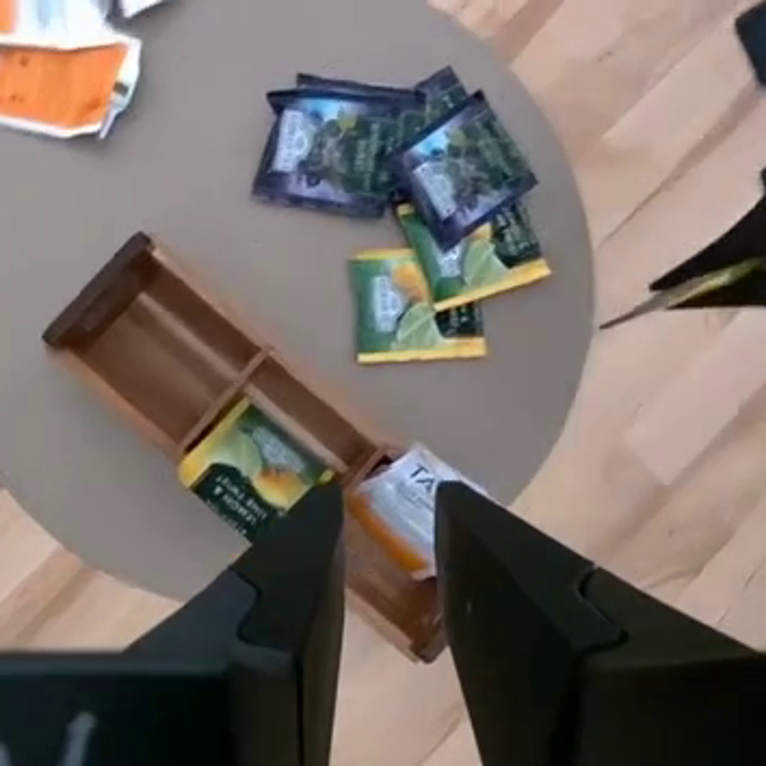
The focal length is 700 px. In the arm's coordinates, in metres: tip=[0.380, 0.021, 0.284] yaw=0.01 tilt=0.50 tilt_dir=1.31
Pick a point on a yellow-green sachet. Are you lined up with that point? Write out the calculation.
Yellow-green sachet: pixel (247, 464)
Spot straight below the gripper: (271, 497)
Gap right in the picture ≈ -0.015 m
Gap up in the picture ≈ 0.017 m
Picture right, in the arm's axes = (cos(yaw), sin(yaw)) = (cos(0.01), sin(0.01)) = (1.000, 0.010)
Picture up, in the arm's axes = (-sin(yaw), cos(yaw)) = (-0.010, 1.000)
Move = gap right * picture right + gap up * picture up = -0.015 * (1.000, 0.010) + 0.017 * (-0.010, 1.000) = (-0.015, 0.017) m
Target = tip + move = (0.380, 0.021) + (-0.015, 0.017) = (0.365, 0.038) m
Length of the move = sqrt((-0.015)^2 + 0.017^2) = 0.023 m
Lined up (within 0.02 m)? 0.023 >= 0.02, so no
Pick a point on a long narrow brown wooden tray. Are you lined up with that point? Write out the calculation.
Long narrow brown wooden tray: pixel (152, 349)
Spot straight below the gripper: (271, 497)
Gap right in the picture ≈ -0.066 m
Gap up in the picture ≈ 0.080 m
Picture right, in the arm's axes = (cos(yaw), sin(yaw)) = (cos(0.01), sin(0.01)) = (1.000, 0.010)
Picture up, in the arm's axes = (-sin(yaw), cos(yaw)) = (-0.010, 1.000)
Move = gap right * picture right + gap up * picture up = -0.066 * (1.000, 0.010) + 0.080 * (-0.010, 1.000) = (-0.067, 0.079) m
Target = tip + move = (0.380, 0.021) + (-0.067, 0.079) = (0.313, 0.100) m
Length of the move = sqrt((-0.067)^2 + 0.079^2) = 0.104 m
Lined up (within 0.02 m)? 0.104 >= 0.02, so no
